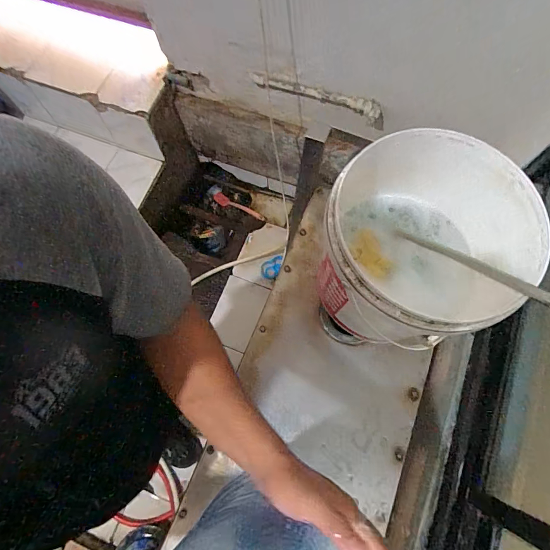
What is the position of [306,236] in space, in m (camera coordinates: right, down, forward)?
(0.073, -0.088, 0.809)

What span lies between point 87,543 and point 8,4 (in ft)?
6.111

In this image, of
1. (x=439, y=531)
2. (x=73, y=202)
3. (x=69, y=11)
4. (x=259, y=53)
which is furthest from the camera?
(x=69, y=11)

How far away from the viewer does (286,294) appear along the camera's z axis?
77.2cm

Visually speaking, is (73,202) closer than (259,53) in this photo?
Yes

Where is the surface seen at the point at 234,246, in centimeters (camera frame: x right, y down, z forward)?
(-19.0, -13.6, 167.0)

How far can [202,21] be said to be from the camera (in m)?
0.997

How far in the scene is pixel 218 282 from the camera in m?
1.520

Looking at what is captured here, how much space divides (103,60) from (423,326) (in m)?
1.412

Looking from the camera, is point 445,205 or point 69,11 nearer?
point 445,205

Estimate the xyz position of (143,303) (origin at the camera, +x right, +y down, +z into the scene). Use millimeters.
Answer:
(-294, 63, 785)

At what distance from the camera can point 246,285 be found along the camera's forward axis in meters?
1.512

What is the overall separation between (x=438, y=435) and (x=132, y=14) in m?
1.424

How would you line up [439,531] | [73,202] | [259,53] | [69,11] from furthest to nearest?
[69,11]
[259,53]
[73,202]
[439,531]

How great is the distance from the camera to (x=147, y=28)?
43.19 inches

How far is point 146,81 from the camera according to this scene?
3.869 feet

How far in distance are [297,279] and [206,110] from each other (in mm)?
848

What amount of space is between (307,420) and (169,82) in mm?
1172

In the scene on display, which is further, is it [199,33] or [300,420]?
[199,33]

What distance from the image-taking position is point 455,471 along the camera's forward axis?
66.8 centimetres

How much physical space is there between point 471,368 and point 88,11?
1.522 m

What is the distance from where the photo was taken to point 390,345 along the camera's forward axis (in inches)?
29.14

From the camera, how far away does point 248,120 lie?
1.270 m
